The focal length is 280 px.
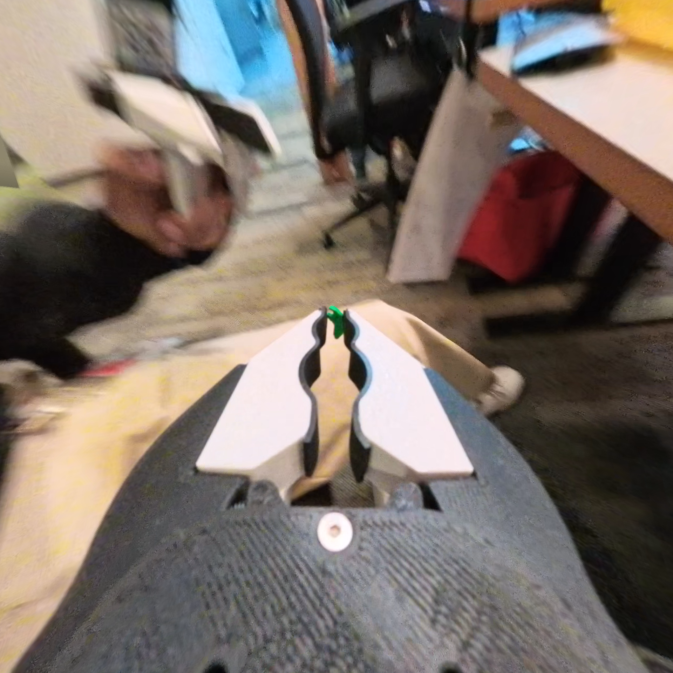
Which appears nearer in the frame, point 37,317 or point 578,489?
point 37,317

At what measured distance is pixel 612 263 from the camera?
696 millimetres

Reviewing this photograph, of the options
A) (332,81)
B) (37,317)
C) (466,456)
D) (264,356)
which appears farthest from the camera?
(332,81)

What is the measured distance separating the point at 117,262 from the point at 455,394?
286 mm

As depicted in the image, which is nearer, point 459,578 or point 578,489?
point 459,578

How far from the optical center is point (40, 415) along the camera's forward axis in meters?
0.248

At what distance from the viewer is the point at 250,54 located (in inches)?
196.36

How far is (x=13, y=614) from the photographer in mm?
171

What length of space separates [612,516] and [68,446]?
90.9 cm

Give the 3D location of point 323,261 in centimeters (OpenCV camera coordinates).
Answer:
(-6.3, -36.0, 135.8)

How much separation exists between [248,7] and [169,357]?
6982mm

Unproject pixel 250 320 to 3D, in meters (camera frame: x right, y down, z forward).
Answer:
(-0.372, -0.069, 1.222)

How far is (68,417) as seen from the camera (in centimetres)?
24.7

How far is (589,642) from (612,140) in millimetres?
347

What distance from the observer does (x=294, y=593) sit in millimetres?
43

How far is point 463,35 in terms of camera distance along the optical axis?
50.7 cm

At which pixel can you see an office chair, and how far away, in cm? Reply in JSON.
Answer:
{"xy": [364, 109], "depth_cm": 78.8}

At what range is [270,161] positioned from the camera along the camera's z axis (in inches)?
93.54
